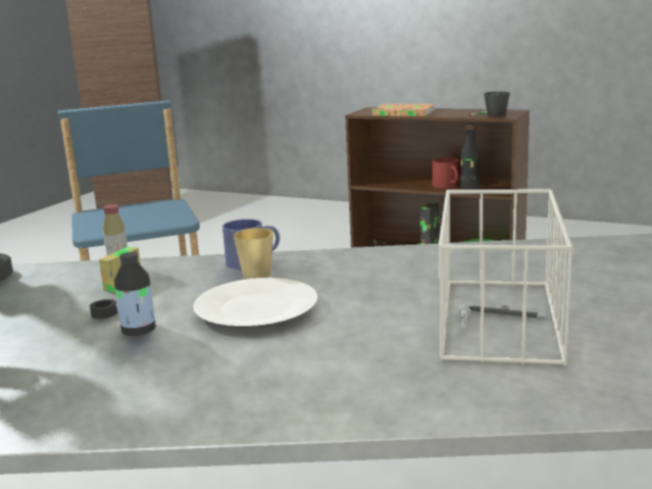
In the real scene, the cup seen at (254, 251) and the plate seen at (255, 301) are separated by 0.13 m, point to point.
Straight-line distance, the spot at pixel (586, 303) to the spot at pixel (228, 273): 0.68 m.
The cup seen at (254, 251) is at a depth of 1.48 m.
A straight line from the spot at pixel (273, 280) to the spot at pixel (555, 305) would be 0.51 m long.
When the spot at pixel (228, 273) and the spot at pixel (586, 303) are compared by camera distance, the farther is the spot at pixel (228, 273).
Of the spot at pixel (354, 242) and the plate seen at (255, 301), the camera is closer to the plate seen at (255, 301).
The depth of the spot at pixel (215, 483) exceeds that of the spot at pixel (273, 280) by 0.57 m.
